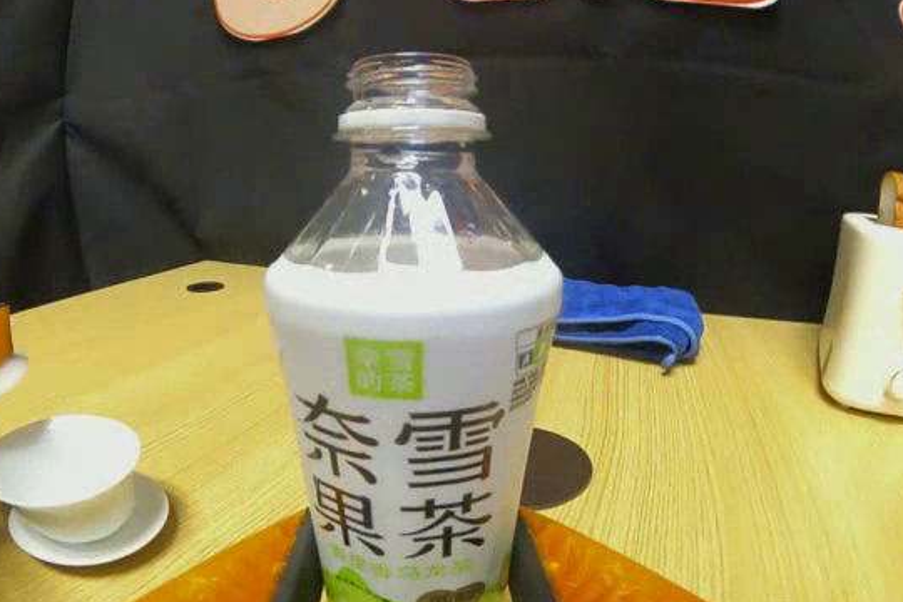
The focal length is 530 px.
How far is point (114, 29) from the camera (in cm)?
65.7
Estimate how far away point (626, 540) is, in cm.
21.5
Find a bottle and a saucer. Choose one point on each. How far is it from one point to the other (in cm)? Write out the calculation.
Bottle: pixel (413, 283), depth ≈ 8.4 cm
Saucer: pixel (139, 529), depth ≈ 20.9 cm
Difference across the image ≈ 18.5 cm
Depth difference = 20.9 - 8.4 = 12.5 cm
Distance = √(difference across the image² + depth difference²) = √(18.5² + 12.5²) = 22.3 cm
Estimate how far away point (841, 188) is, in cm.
37.0
